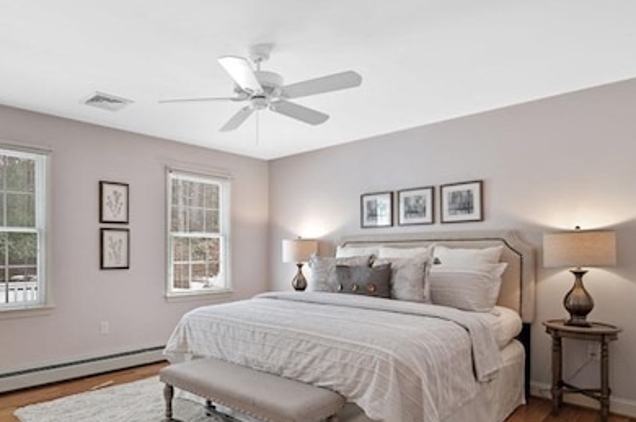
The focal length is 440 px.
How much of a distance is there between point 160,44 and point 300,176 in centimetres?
323

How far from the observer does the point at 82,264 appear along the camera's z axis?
13.1 ft

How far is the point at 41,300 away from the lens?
145 inches

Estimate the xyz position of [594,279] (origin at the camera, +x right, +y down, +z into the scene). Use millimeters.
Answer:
(2089, 562, 3841)

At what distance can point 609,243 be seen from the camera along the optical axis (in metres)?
3.46

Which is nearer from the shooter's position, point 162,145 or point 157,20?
point 157,20

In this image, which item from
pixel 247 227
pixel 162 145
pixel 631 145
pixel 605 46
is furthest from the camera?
pixel 247 227

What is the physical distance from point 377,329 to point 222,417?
1.25m

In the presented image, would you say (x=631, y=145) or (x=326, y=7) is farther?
(x=631, y=145)

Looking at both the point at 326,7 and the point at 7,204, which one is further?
the point at 7,204

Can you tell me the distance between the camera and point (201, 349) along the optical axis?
3083mm

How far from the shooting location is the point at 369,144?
520 centimetres

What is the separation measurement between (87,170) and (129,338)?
1782 mm

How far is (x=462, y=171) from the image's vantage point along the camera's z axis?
15.0 ft

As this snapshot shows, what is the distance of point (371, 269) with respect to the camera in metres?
3.83

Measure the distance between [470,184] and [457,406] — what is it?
2.38 m

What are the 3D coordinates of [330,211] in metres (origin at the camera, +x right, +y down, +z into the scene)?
(0.10, 0.02, 5.47)

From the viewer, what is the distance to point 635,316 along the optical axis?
3652mm

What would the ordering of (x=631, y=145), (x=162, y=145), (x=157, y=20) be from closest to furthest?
(x=157, y=20)
(x=631, y=145)
(x=162, y=145)

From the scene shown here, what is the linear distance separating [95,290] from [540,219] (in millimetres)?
4093

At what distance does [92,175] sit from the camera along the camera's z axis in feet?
13.6

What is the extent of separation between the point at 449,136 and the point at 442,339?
248 cm

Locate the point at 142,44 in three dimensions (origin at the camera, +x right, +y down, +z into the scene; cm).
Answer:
(-108, -101, 269)
